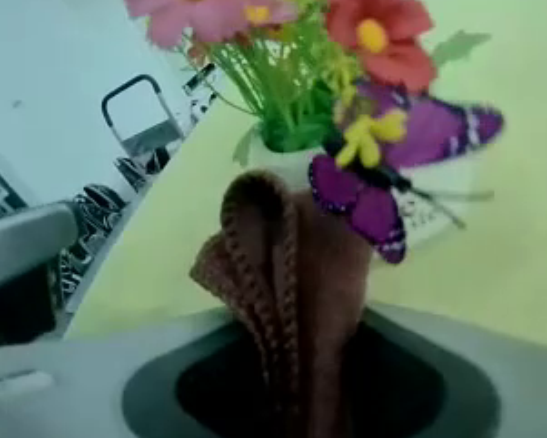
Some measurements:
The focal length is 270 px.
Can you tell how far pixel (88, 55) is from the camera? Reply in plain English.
Estimated at 2.14 m.

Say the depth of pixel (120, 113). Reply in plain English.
Roughly 2.47 m from the viewpoint.

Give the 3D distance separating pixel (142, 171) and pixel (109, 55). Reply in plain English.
That's roughly 1.52 m.

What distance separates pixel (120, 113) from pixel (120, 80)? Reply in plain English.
Roughly 0.39 m in a straight line.

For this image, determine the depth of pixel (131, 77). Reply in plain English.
Estimated at 2.65 m.

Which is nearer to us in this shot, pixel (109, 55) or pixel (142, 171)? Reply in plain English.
The closer one is pixel (142, 171).

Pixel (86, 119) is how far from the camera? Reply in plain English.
Depth: 2.15 m.

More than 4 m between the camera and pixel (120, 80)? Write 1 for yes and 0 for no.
0

